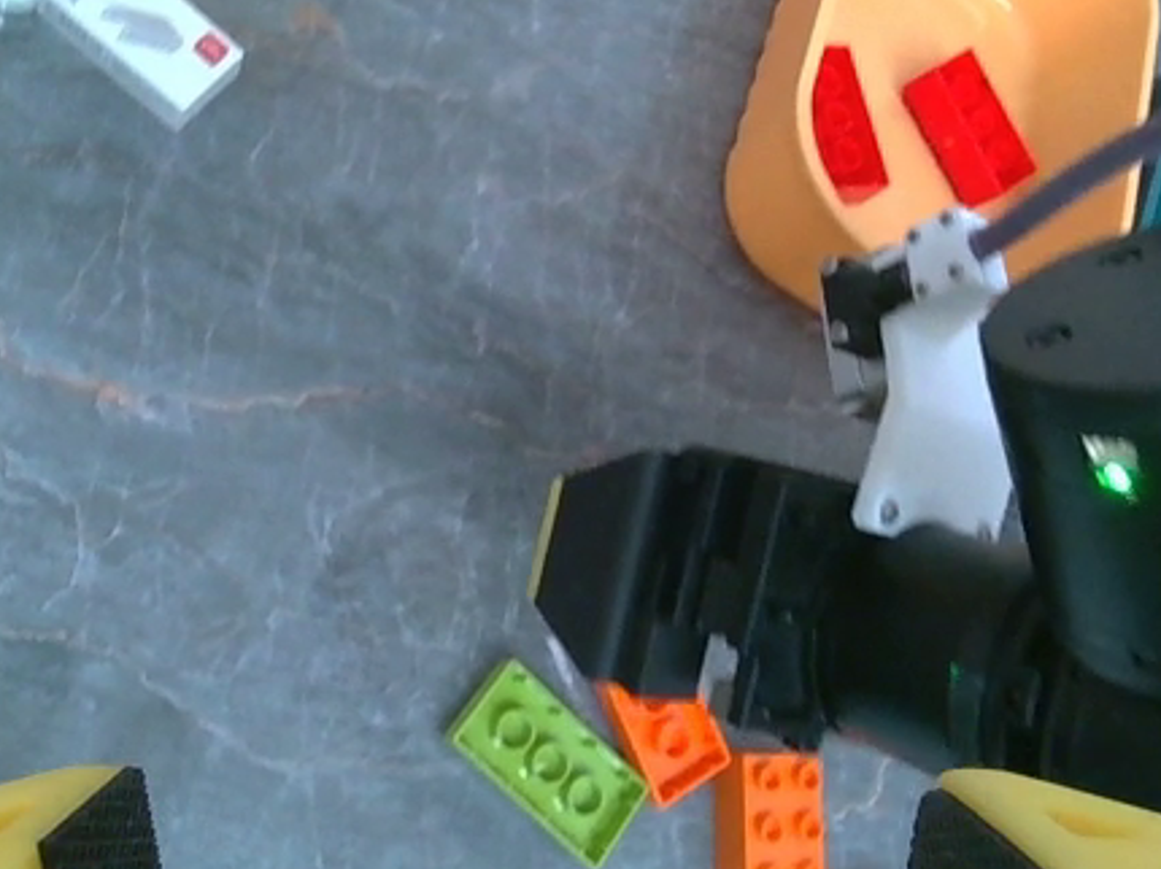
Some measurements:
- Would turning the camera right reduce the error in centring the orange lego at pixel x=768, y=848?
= yes
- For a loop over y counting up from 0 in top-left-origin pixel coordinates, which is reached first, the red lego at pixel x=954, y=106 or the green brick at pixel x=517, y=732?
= the red lego
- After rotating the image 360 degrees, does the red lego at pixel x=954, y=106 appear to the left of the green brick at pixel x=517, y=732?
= no
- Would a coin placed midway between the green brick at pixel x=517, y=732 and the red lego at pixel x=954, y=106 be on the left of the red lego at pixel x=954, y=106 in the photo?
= yes
